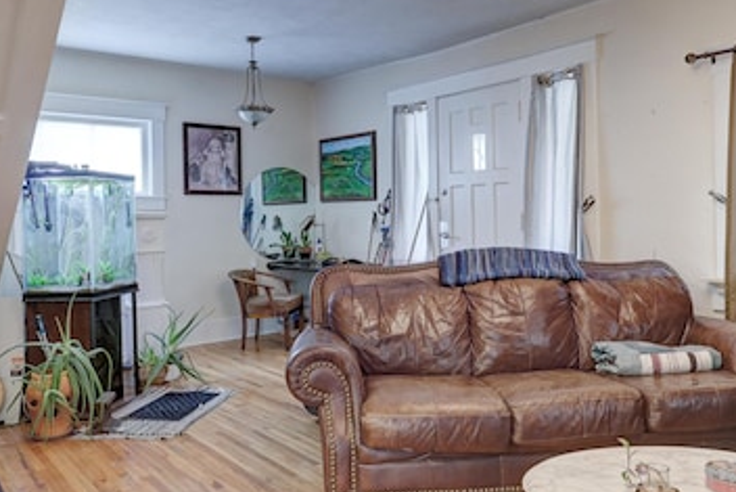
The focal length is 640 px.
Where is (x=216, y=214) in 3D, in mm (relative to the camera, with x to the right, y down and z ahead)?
(-1375, -301, 6054)

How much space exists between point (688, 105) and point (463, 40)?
1917mm

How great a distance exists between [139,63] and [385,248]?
2616 millimetres

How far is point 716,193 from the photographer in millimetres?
3458

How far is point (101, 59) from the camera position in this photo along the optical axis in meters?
5.36

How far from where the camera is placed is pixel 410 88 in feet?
17.9

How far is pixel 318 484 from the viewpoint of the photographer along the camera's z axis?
2.93 m

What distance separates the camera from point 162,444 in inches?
139

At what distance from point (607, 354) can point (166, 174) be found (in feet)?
13.6

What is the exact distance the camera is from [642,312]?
3.25m

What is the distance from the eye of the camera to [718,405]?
2613mm

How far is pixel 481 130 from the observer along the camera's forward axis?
192 inches

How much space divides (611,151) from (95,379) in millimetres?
3372

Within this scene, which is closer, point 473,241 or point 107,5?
point 107,5

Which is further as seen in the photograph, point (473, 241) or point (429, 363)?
point (473, 241)

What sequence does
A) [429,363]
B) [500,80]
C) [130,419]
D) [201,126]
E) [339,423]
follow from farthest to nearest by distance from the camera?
[201,126]
[500,80]
[130,419]
[429,363]
[339,423]

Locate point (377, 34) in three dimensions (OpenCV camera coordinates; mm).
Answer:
(80, -1579, 4733)

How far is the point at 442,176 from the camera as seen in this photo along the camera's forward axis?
524 centimetres

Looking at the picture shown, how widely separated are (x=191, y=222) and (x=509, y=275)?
3.44 m

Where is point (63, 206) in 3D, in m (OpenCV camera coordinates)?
(-1.89, -0.26, 4.19)

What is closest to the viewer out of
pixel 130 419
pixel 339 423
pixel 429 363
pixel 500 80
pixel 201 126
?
pixel 339 423

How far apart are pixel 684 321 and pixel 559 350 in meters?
0.69
